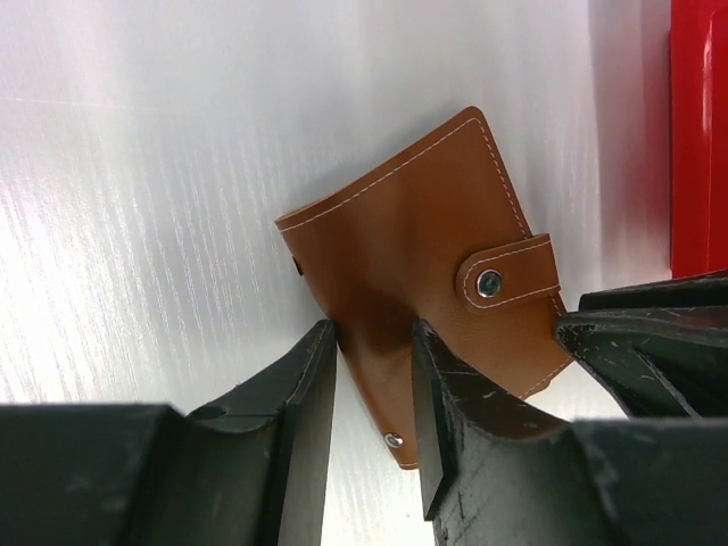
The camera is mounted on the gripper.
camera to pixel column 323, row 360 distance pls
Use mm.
The camera is 110 millimetres from pixel column 323, row 360.
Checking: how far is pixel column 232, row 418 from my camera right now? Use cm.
The camera is 7.1 centimetres from pixel column 232, row 418.
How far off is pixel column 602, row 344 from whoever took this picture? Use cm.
That's 14.0 centimetres.
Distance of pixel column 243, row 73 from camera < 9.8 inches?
Yes
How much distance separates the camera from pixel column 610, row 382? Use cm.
14.5 centimetres from the camera.
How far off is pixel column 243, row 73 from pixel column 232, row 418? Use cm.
10.3 centimetres
